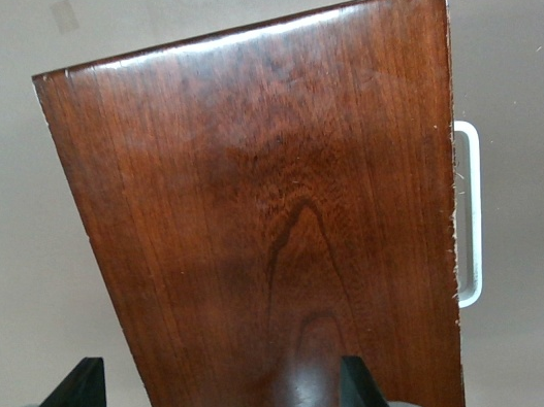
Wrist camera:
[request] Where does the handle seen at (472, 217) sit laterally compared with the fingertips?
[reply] 28cm to the right
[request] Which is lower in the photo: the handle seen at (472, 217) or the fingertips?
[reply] the fingertips
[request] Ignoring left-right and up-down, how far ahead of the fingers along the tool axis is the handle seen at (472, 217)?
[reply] 32cm
